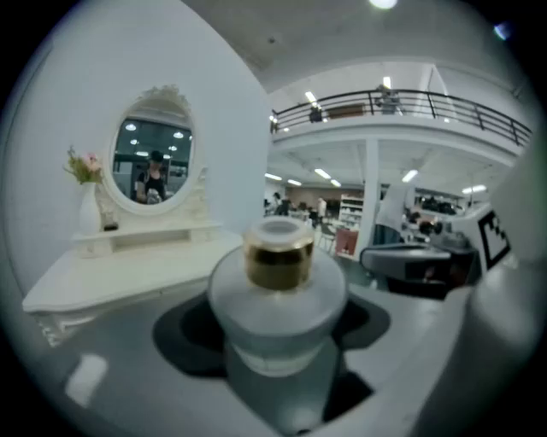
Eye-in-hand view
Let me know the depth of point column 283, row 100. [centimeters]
291.3 cm
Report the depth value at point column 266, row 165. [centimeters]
115.2 cm
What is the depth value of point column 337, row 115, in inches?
95.3 in
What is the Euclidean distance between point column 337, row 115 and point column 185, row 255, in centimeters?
377.6 cm
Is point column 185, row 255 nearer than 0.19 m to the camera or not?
No
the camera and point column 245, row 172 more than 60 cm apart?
Yes
